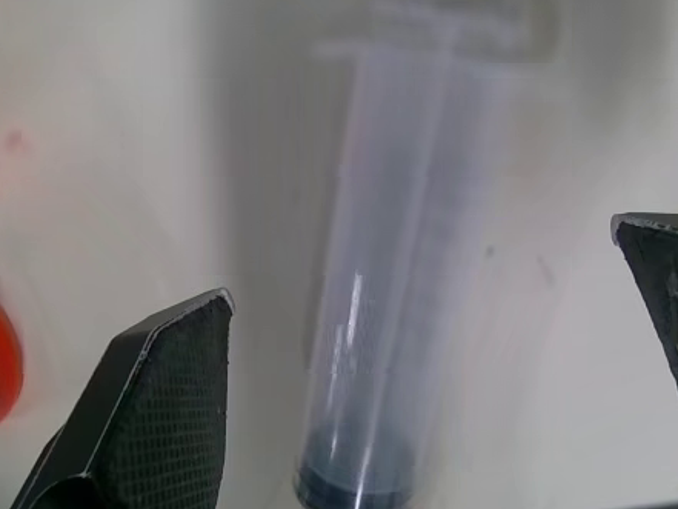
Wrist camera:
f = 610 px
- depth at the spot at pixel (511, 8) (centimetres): 13.6
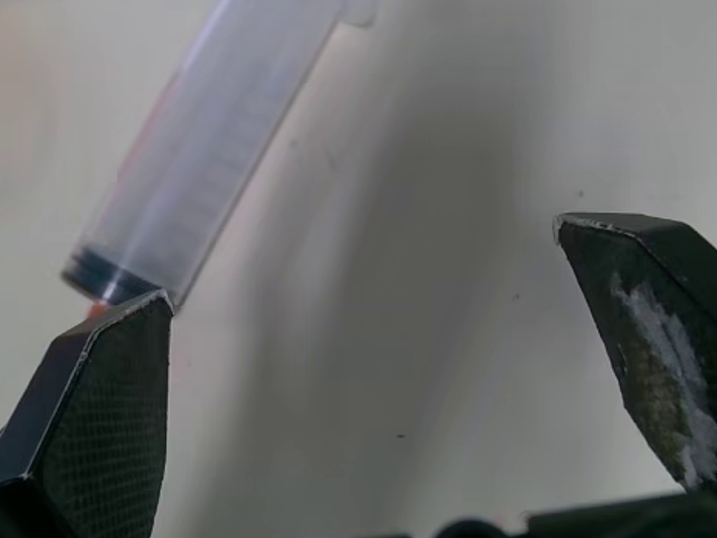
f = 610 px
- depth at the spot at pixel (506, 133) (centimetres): 18.3
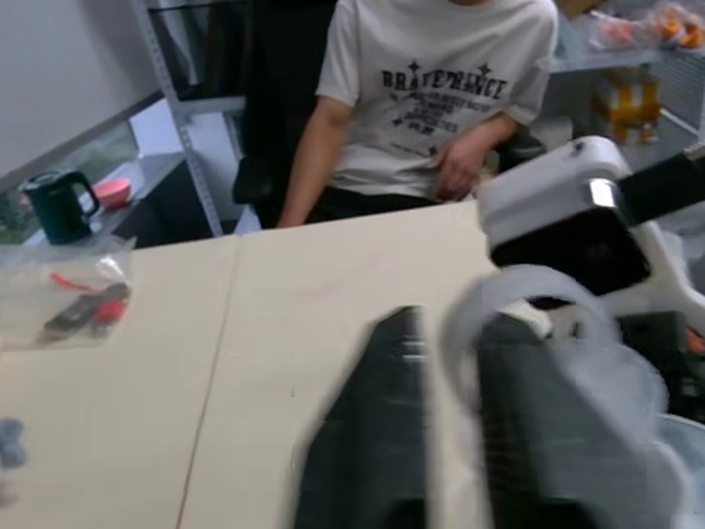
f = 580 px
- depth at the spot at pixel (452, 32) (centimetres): 106.3
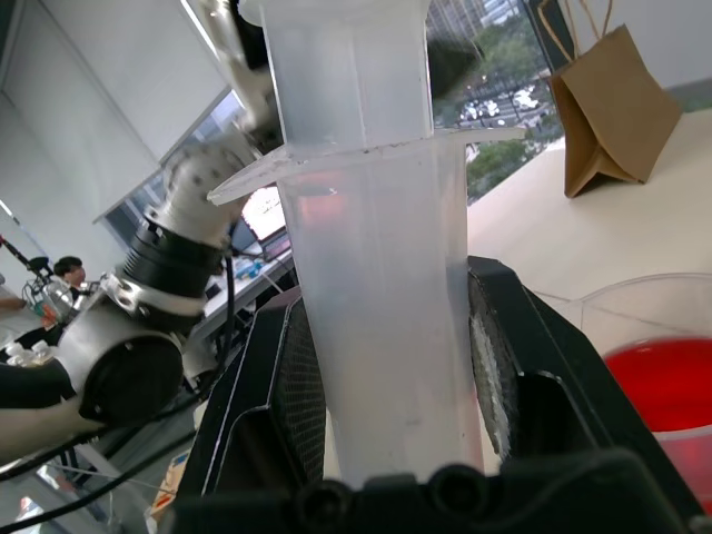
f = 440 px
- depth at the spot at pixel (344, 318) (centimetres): 8.0
